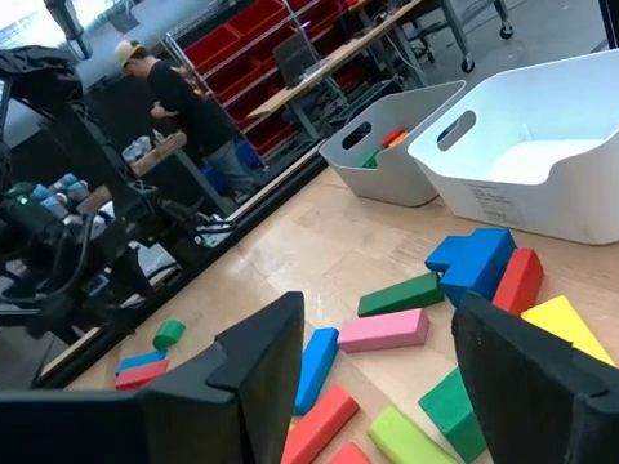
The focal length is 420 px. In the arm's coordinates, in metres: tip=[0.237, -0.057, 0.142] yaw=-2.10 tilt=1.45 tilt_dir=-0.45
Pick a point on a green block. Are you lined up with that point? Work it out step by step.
Green block: pixel (446, 401)
Spot straight below the gripper: below the picture
Gap right in the picture ~ -0.033 m
Gap up in the picture ~ 0.074 m
Picture right, in the arm's axes = (cos(yaw), sin(yaw)) = (cos(-2.10), sin(-2.10)) = (-0.505, -0.863)
Picture up, in the arm's axes = (-sin(yaw), cos(yaw)) = (0.863, -0.505)
Move = gap right * picture right + gap up * picture up = -0.033 * (-0.505, -0.863) + 0.074 * (0.863, -0.505) = (0.081, -0.009) m
Target = tip + move = (0.237, -0.057) + (0.081, -0.009) = (0.318, -0.066) m
Length of the move = sqrt(0.081**2 + (-0.009)**2) = 0.081 m
Lined up (within 0.02 m)? 0.081 >= 0.02, so no
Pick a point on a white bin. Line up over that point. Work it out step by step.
White bin: pixel (555, 107)
Spot straight below the gripper: below the picture
Gap right in the picture ~ 0.147 m
Gap up in the picture ~ 0.315 m
Picture right, in the arm's axes = (cos(yaw), sin(yaw)) = (cos(-2.10), sin(-2.10)) = (-0.505, -0.863)
Picture up, in the arm's axes = (-sin(yaw), cos(yaw)) = (0.863, -0.505)
Move = gap right * picture right + gap up * picture up = 0.147 * (-0.505, -0.863) + 0.315 * (0.863, -0.505) = (0.198, -0.286) m
Target = tip + move = (0.237, -0.057) + (0.198, -0.286) = (0.435, -0.343) m
Length of the move = sqrt(0.198**2 + (-0.286)**2) = 0.348 m
Lined up to begin with (within 0.02 m)? 0.348 >= 0.02, so no
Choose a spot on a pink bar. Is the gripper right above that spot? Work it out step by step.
Pink bar: pixel (397, 329)
Spot straight below the gripper: below the picture
Gap right in the picture ~ -0.060 m
Gap up in the picture ~ 0.161 m
Picture right, in the arm's axes = (cos(yaw), sin(yaw)) = (cos(-2.10), sin(-2.10)) = (-0.505, -0.863)
Picture up, in the arm's axes = (-sin(yaw), cos(yaw)) = (0.863, -0.505)
Move = gap right * picture right + gap up * picture up = -0.060 * (-0.505, -0.863) + 0.161 * (0.863, -0.505) = (0.169, -0.030) m
Target = tip + move = (0.237, -0.057) + (0.169, -0.030) = (0.406, -0.087) m
Length of the move = sqrt(0.169**2 + (-0.030)**2) = 0.172 m
Lined up (within 0.02 m)? 0.172 >= 0.02, so no
